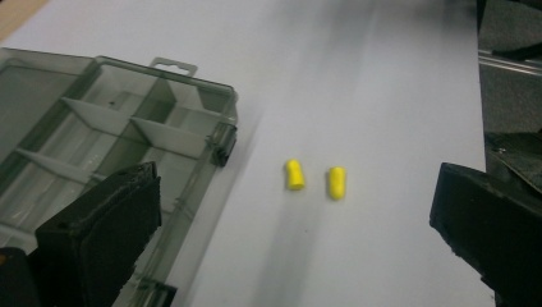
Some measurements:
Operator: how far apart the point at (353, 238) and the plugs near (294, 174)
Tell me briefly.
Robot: 0.064 meters
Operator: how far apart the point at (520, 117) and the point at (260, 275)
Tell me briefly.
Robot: Looks like 1.383 meters.
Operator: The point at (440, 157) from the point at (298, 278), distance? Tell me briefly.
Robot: Roughly 0.157 meters in a straight line.
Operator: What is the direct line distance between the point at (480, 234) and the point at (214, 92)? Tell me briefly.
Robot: Just about 0.200 meters.
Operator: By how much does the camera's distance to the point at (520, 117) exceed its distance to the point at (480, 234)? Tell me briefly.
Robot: Around 1.036 meters, I think.
